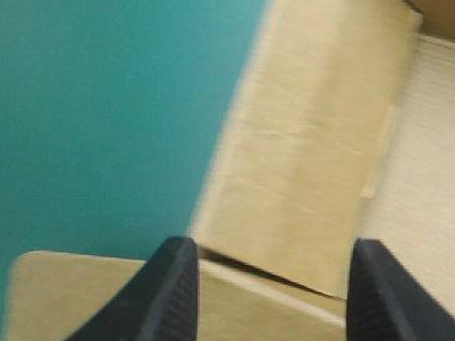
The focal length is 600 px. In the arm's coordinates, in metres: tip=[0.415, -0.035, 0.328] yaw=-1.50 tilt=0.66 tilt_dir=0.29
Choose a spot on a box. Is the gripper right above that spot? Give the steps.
Box: pixel (445, 102)
Going straight down, the gripper lands at: (333, 291)
Gap right in the picture: about 0.068 m
Gap up in the picture: about 0.111 m
Picture right, in the arm's axes = (cos(yaw), sin(yaw)) = (cos(-1.50), sin(-1.50)) = (0.071, -0.997)
Picture up, in the arm's axes = (-sin(yaw), cos(yaw)) = (0.997, 0.071)
Move = gap right * picture right + gap up * picture up = 0.068 * (0.071, -0.997) + 0.111 * (0.997, 0.071) = (0.115, -0.060) m
New position = tip + move = (0.415, -0.035) + (0.115, -0.060) = (0.530, -0.095) m
Length of the move = sqrt(0.115^2 + (-0.060)^2) = 0.130 m
Lined up (within 0.02 m)? 0.130 >= 0.02, so no
